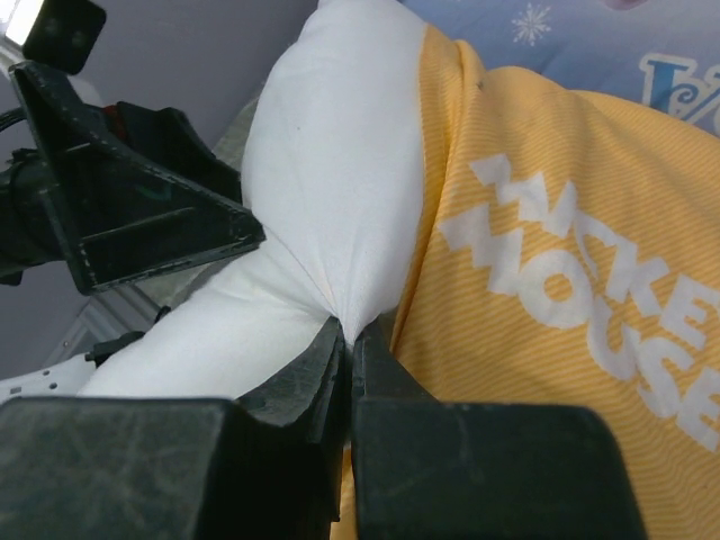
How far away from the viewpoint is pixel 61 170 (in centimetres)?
19.0

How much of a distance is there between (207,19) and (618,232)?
2.292 ft

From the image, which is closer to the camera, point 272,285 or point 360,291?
point 360,291

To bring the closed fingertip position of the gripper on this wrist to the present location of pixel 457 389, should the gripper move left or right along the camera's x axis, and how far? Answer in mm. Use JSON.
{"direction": "right", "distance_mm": 34}

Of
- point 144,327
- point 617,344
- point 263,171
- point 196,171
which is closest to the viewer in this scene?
point 617,344

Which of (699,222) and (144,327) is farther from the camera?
(144,327)

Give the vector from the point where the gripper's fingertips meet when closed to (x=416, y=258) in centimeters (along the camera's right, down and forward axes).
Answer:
(2.2, -2.2, 0.3)

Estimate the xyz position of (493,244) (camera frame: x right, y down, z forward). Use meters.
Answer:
(0.046, -0.008, 0.163)

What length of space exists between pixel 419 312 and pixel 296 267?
0.046m

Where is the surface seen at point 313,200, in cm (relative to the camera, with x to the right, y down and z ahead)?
(-2.0, -2.4, 16.2)

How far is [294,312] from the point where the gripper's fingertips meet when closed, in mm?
23

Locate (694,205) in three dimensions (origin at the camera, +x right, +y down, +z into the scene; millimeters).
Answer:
(143, -27, 192)

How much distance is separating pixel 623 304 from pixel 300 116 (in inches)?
5.81

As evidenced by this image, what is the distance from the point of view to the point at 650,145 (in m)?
0.216

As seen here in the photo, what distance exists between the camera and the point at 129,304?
675 millimetres

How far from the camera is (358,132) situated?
0.171 metres

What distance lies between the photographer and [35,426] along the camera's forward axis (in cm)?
3.3

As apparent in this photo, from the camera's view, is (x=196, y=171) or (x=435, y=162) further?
(x=196, y=171)

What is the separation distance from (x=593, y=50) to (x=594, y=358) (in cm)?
31.0

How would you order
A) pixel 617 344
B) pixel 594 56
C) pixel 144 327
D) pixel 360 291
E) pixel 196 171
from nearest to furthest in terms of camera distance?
pixel 360 291
pixel 617 344
pixel 196 171
pixel 594 56
pixel 144 327

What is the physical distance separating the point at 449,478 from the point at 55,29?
0.941ft

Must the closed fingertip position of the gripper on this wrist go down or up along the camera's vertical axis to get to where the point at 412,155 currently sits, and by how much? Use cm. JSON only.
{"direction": "up", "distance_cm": 6.0}

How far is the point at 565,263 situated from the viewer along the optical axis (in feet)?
0.528

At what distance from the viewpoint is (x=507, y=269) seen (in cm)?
16.0

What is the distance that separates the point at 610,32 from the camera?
0.343 metres

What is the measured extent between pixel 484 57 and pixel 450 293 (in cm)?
34.7

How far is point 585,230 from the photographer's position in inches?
6.87
